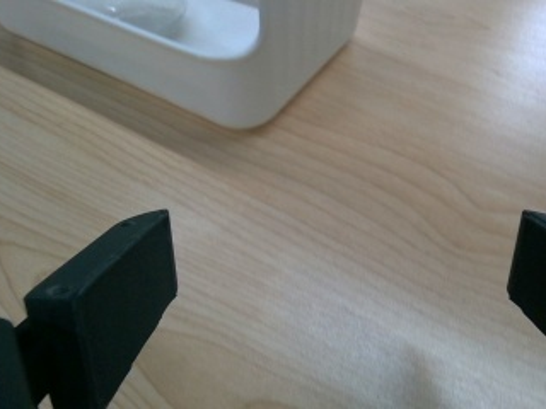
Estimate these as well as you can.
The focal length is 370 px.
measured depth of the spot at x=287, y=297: 14.4 centimeters.
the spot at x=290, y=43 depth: 17.1 centimeters.
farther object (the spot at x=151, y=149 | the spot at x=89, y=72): The spot at x=89, y=72.
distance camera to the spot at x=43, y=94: 22.9 centimeters.
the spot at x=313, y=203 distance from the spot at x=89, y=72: 16.9 centimeters.
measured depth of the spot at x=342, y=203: 16.8 centimeters.
